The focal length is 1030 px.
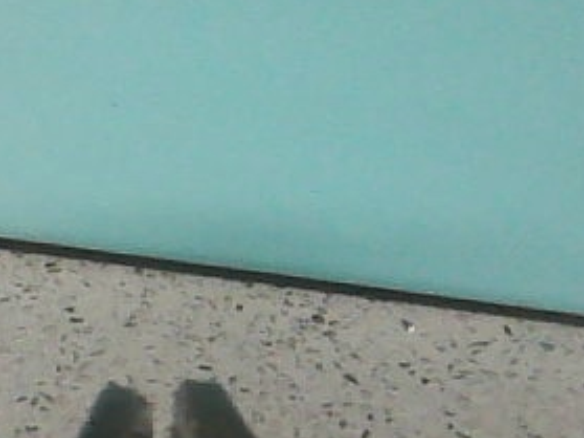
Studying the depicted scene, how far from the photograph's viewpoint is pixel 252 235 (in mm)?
200

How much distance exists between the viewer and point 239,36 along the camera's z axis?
17.3 centimetres

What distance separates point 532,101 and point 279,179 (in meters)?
0.045

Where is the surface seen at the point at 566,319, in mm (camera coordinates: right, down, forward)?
(55, 20, 218)

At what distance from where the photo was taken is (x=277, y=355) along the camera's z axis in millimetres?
193

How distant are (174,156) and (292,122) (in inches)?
0.88

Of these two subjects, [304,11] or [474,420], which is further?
[474,420]

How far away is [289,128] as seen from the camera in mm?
184

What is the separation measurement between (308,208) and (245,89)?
29 millimetres

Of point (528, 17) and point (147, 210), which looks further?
point (147, 210)

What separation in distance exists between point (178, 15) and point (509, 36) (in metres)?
0.054

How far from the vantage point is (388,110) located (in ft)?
0.597

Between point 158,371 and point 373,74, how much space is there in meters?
0.064

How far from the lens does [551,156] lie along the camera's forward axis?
0.617 ft

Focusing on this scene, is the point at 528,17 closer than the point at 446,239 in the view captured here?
Yes

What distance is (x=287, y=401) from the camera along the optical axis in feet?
0.606

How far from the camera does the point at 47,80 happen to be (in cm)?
17.7

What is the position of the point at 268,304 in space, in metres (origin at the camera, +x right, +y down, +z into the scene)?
(-0.005, 0.017, 0.204)

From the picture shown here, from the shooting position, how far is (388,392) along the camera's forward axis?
0.628 feet

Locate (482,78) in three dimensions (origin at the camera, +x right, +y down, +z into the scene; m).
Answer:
(0.031, -0.023, 0.178)

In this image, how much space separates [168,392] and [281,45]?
0.063m
